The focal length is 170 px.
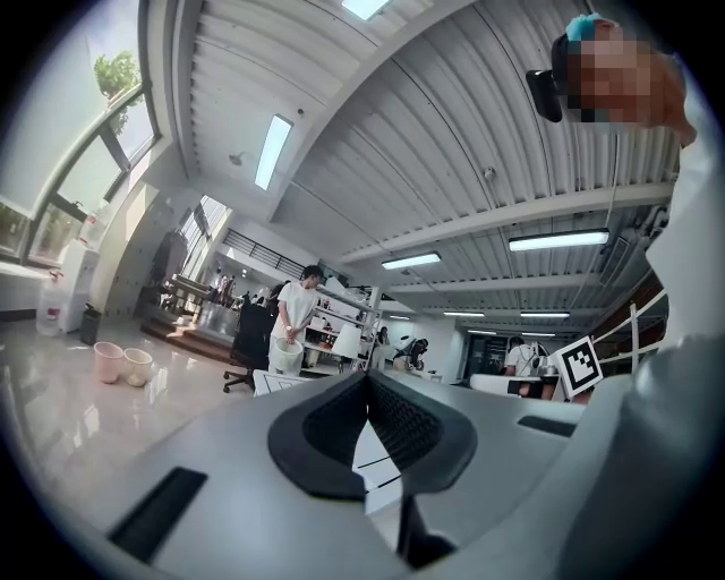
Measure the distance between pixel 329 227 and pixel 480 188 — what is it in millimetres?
2603

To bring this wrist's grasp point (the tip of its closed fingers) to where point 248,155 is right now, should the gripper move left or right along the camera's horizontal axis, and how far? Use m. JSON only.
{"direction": "left", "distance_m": 1.671}

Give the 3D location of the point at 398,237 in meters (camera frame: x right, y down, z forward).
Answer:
(0.584, -0.879, 2.890)

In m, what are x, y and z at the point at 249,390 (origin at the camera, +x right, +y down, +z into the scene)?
(-1.452, 1.301, 1.733)

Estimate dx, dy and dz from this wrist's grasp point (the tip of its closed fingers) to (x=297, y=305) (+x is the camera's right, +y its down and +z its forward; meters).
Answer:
(-0.811, 0.158, 1.847)

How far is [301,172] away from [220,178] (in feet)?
6.339

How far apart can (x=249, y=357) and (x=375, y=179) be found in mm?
2629

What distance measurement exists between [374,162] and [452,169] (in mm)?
854

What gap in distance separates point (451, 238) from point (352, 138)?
1.998 m

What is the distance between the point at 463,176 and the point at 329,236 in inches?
107.65

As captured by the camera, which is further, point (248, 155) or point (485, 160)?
point (248, 155)

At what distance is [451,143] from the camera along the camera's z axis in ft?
3.981

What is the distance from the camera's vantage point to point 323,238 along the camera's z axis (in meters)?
3.680

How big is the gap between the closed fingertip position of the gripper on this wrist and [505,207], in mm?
2436

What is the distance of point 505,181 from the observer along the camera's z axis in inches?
52.13

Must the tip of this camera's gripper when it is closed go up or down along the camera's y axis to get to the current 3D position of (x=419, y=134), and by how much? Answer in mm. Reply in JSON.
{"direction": "up", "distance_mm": 1481}

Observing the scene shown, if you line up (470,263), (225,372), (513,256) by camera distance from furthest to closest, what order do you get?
(470,263) > (513,256) > (225,372)

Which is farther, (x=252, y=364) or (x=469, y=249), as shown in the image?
(x=469, y=249)

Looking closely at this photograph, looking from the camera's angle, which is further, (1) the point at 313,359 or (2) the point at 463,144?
(1) the point at 313,359

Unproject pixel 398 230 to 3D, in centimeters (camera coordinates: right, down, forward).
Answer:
(55.9, -95.6, 275.1)

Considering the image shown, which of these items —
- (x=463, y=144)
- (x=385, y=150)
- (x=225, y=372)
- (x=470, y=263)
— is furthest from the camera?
(x=470, y=263)

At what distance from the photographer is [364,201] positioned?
2324 mm

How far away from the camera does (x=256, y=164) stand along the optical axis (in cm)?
196.7

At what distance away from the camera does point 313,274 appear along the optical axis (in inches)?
77.07

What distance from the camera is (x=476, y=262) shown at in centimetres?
285.1

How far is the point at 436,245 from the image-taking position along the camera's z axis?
2808 mm

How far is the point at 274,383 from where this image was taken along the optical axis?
0.684 metres
